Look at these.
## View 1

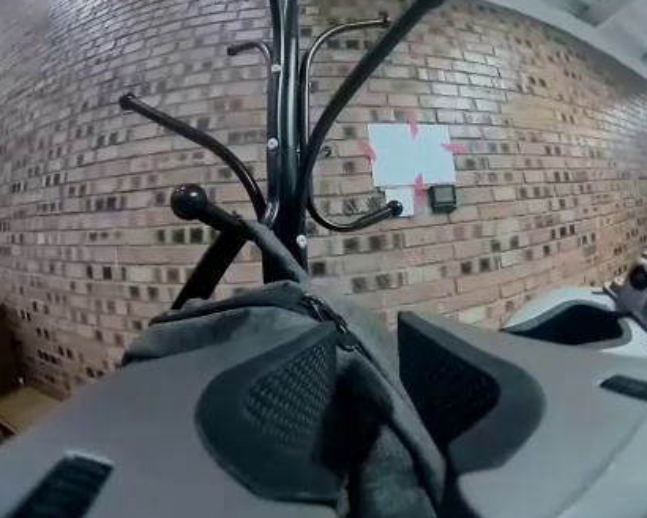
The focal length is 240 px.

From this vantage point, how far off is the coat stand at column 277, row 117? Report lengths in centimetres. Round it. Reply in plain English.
Judging by eye, the coat stand at column 277, row 117 is 22 centimeters from the camera.

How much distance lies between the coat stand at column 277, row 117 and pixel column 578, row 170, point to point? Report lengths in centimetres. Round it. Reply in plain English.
A string stretched from the coat stand at column 277, row 117 to pixel column 578, row 170 would measure 134 centimeters.

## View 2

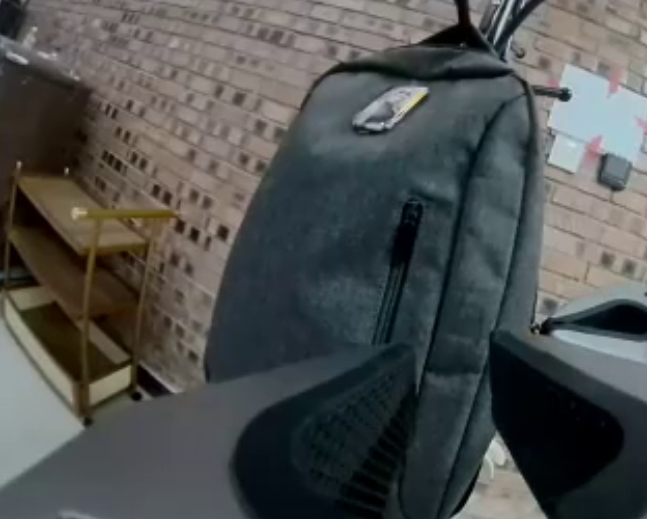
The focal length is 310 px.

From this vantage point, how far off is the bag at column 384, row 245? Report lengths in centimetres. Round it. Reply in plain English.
The photo places the bag at column 384, row 245 at a depth of 21 centimeters.

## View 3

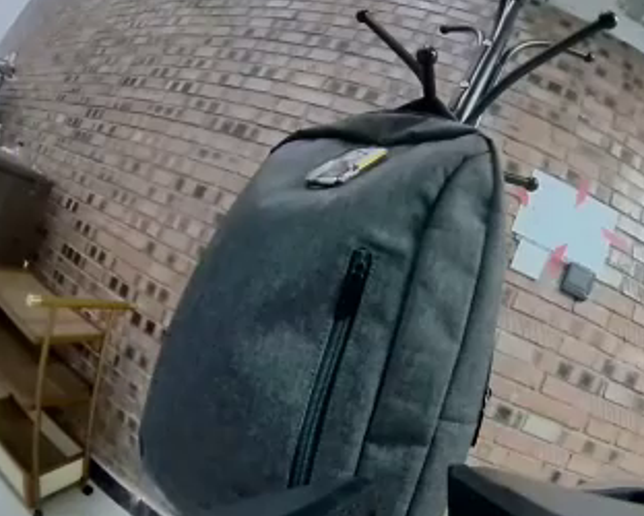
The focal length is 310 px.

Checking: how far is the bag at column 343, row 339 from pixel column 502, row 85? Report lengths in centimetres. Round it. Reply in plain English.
From the bag at column 343, row 339 to pixel column 502, row 85 it is 36 centimeters.

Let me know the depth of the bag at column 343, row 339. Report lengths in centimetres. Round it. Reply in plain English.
The bag at column 343, row 339 is at a depth of 18 centimeters.

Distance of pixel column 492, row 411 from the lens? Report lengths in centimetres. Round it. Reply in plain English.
The z-distance from the camera to pixel column 492, row 411 is 67 centimeters.

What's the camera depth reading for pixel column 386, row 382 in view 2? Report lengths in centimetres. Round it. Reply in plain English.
Seen from the camera, pixel column 386, row 382 in view 2 lies at a depth of 9 centimeters.

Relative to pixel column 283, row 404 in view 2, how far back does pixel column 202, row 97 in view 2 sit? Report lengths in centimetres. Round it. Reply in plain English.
The front-to-back separation from pixel column 283, row 404 in view 2 back to pixel column 202, row 97 in view 2 is 100 centimeters.

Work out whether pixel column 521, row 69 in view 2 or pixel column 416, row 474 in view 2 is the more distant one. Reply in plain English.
Between pixel column 521, row 69 in view 2 and pixel column 416, row 474 in view 2, the object deeper in the scene is pixel column 521, row 69 in view 2.

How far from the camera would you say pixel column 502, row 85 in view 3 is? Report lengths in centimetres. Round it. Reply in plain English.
Looking through the camera, pixel column 502, row 85 in view 3 is about 33 centimeters away.

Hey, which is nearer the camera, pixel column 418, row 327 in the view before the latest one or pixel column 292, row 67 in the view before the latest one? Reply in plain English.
Depth-wise, of pixel column 418, row 327 in the view before the latest one and pixel column 292, row 67 in the view before the latest one, the nearer is pixel column 418, row 327 in the view before the latest one.

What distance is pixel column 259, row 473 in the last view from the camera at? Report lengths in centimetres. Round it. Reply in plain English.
Pixel column 259, row 473 in the last view is at a depth of 17 centimeters.

